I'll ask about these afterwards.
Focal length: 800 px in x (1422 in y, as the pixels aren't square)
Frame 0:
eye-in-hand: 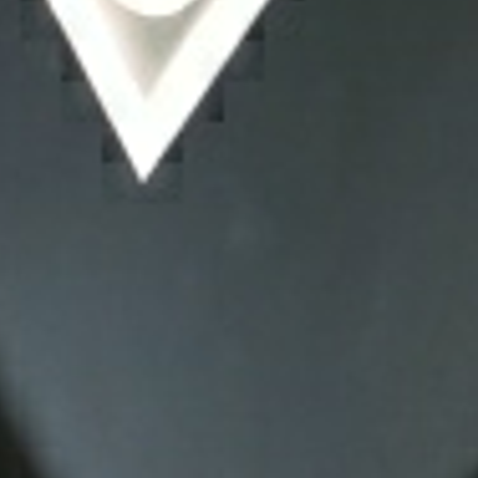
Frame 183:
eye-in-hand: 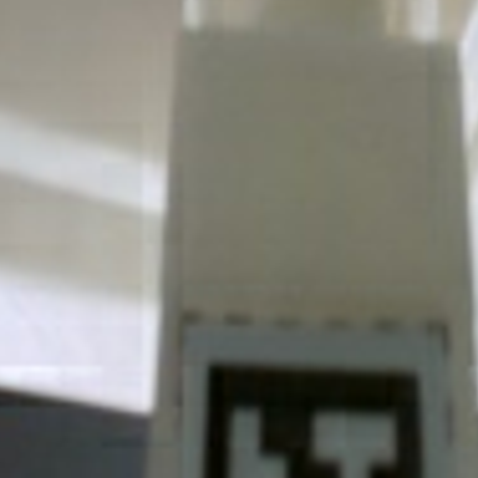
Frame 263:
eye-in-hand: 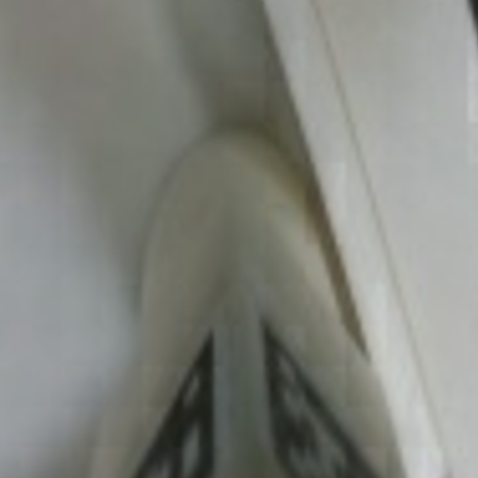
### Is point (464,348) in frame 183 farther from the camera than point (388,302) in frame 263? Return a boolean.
False

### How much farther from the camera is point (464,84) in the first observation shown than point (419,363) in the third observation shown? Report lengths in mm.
57

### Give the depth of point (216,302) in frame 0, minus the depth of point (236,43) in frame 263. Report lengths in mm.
52

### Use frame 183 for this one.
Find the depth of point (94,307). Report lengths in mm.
135

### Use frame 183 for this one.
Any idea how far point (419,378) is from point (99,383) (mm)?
84

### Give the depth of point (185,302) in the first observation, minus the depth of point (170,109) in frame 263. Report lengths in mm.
50

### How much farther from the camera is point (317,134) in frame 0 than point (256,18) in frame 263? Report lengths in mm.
45

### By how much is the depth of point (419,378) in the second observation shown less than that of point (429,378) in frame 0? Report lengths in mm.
131

